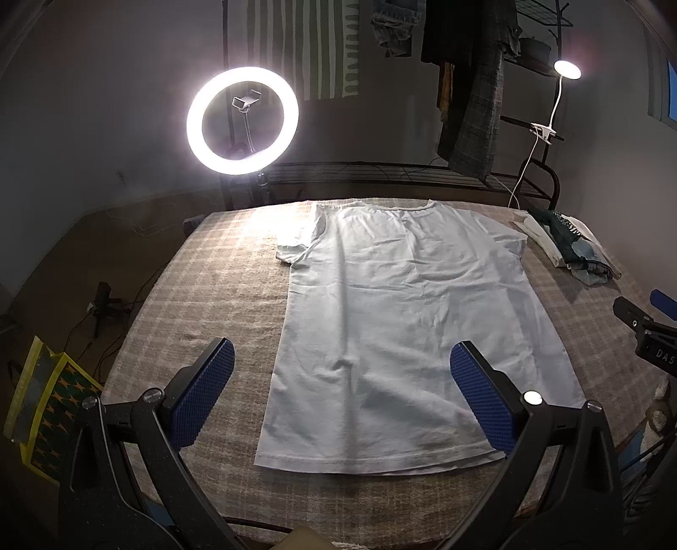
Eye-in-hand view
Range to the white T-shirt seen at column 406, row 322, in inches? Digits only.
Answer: 12.7
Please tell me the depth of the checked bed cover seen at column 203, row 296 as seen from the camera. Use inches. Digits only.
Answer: 15.0
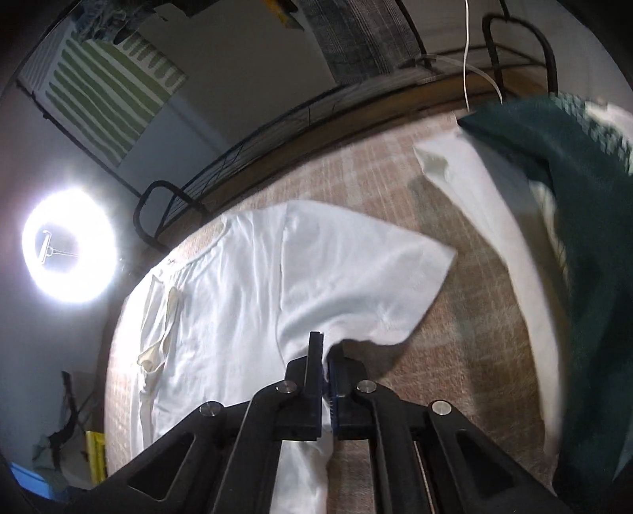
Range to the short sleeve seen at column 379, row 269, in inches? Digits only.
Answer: 5.5
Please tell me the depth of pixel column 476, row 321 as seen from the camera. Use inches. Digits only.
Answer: 4.0
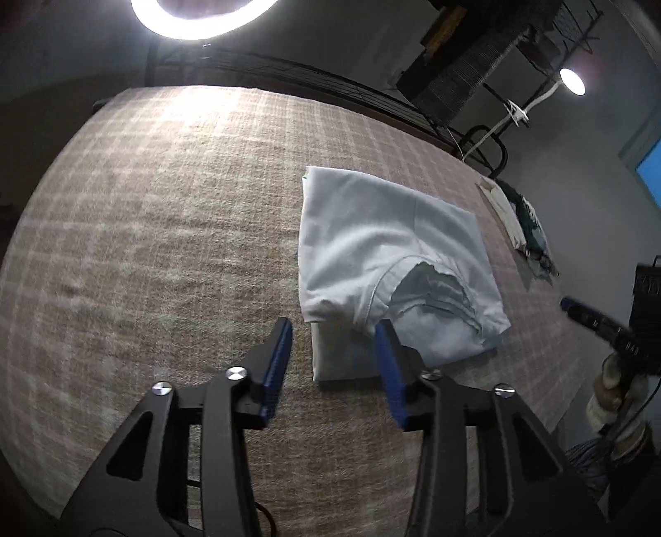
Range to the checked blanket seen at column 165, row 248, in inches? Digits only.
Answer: 7.1
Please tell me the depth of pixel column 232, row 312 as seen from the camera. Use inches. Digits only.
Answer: 7.0
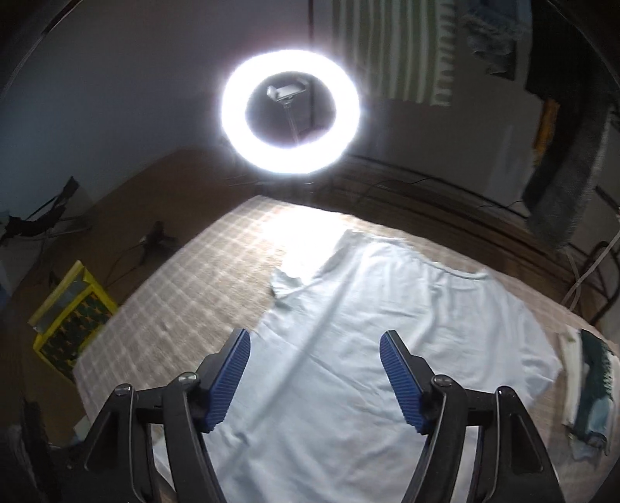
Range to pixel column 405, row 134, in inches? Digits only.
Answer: 43.0
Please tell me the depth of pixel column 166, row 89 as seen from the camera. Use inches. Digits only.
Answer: 54.0
